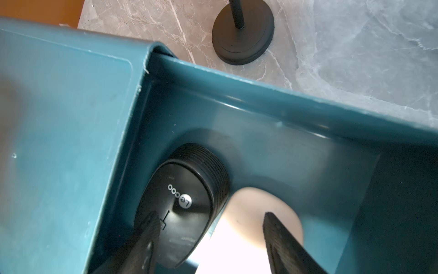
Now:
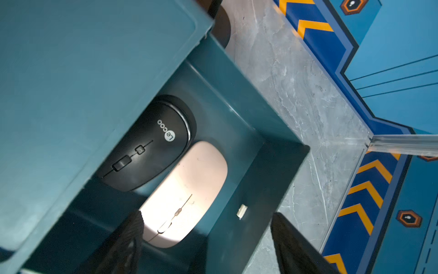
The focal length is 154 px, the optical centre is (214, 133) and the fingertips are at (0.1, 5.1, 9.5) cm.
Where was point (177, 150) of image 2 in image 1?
[201, 217]
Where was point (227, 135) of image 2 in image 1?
[284, 165]
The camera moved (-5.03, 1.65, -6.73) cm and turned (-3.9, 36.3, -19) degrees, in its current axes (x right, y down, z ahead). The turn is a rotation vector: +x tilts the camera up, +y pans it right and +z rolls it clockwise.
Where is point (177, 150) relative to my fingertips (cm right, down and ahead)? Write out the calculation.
Same point in image 1: (201, 217)
Lens distortion: small
Without the rotation = (201, 217) rotated by (3.9, -36.3, 19) degrees = (44, 202)
Disparity in x = 44 - 177 = -133 px
Pixels from centre = 44 - 214 = -170 px
Depth = (focal length * move right - pixels from centre * move ahead) / disparity = (154 * (-5.03) - (-170) * (-6.73)) / (-133) = (-774.62 - 1144.1) / (-133) = -1918.72 / (-133) = 14.4 cm
Right of the camera = (x - centre x) * depth / focal length = (177 - 214) * 14.4 / 154 = -3.5 cm
Down from the camera = (y - centre y) * depth / focal length = (150 - 133) * 14.4 / 154 = 1.6 cm
Offset = (right, down, depth) - fingertips = (-3.5, 1.6, 14.4) - (0.1, 5.1, 9.5) = (-3.6, -3.5, 4.9) cm
Would the fingertips close on that exact spot? no
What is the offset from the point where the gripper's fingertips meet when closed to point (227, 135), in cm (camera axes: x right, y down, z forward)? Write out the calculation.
Same point in image 1: (284, 165)
Lens distortion: small
Without the rotation = (284, 165) rotated by (3.9, -36.3, 19) degrees = (172, 156)
Disparity in x = 172 - 227 = -55 px
Pixels from centre = 172 - 214 = -42 px
Depth = (focal length * move right - pixels from centre * move ahead) / disparity = (154 * (-5.03) - (-42) * (-6.73)) / (-55) = (-774.62 - 282.66) / (-55) = -1057.28 / (-55) = 19.2 cm
Right of the camera = (x - centre x) * depth / focal length = (227 - 214) * 19.2 / 154 = 1.6 cm
Down from the camera = (y - centre y) * depth / focal length = (135 - 133) * 19.2 / 154 = 0.2 cm
Offset = (right, down, depth) - fingertips = (1.6, 0.2, 19.2) - (0.1, 5.1, 9.5) = (1.5, -4.9, 9.7) cm
Would the fingertips close on that exact spot? no
